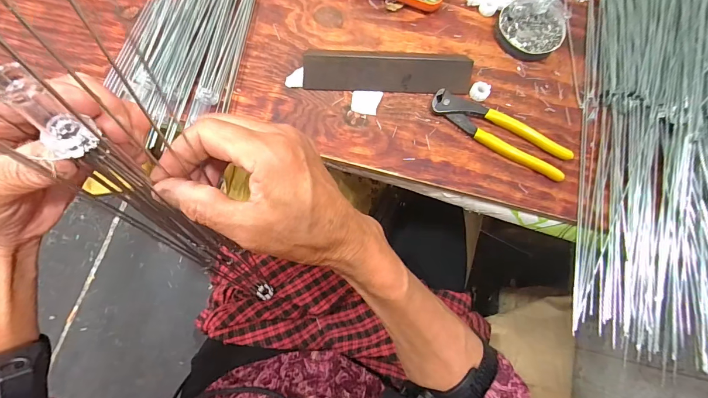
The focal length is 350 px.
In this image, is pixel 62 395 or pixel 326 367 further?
pixel 62 395

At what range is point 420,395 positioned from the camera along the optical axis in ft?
0.91

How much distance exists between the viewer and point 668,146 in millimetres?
390

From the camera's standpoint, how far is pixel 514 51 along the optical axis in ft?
1.42

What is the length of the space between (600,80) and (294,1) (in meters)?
0.39

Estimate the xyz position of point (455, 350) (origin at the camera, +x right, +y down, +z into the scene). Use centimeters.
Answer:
(7.6, 11.3, 26.2)

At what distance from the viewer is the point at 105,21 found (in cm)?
41.9

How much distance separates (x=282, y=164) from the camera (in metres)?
0.20

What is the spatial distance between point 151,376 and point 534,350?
1045 mm

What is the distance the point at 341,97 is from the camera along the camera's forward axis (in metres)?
0.41

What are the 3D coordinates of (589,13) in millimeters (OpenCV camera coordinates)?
(305, -240, 455)

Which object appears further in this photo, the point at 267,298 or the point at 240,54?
the point at 267,298

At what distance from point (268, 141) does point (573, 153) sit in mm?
351

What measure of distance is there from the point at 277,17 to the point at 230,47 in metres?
0.07

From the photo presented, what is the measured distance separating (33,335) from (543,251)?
106.7 cm

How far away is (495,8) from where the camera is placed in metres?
0.44

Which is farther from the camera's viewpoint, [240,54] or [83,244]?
[83,244]

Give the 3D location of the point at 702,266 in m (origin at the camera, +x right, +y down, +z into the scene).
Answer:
(0.364, 0.070, 0.366)

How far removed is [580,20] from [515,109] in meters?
0.16

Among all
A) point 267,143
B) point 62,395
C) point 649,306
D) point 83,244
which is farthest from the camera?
point 83,244

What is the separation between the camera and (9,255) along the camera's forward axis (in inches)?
9.01

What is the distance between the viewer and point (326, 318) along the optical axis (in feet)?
1.71

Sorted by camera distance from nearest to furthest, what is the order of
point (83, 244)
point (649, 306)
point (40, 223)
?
1. point (40, 223)
2. point (649, 306)
3. point (83, 244)
